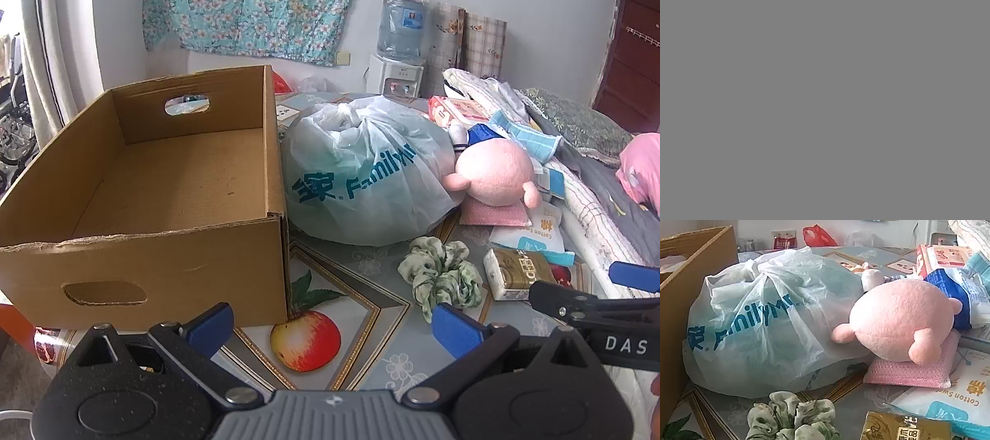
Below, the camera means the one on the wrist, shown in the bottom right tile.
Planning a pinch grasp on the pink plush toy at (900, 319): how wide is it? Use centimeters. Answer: My estimate is 8.5 centimeters.
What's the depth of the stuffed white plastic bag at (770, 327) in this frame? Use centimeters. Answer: Maybe 27.1 centimeters.
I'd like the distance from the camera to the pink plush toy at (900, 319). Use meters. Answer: Its depth is about 0.250 meters.
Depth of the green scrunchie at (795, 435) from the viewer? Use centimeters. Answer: Around 22.7 centimeters.
